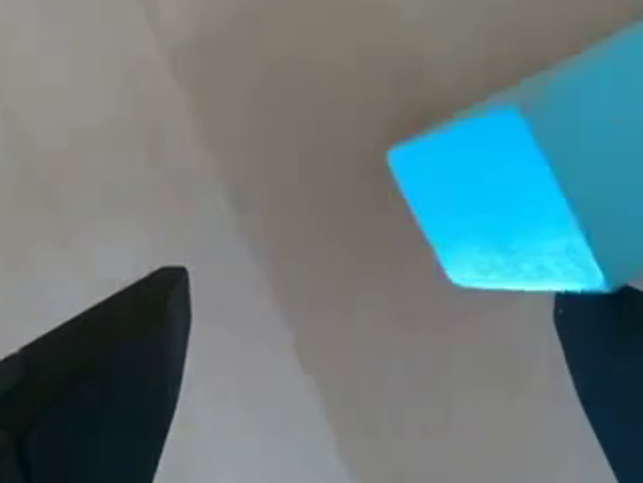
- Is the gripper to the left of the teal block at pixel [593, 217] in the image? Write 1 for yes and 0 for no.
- 1
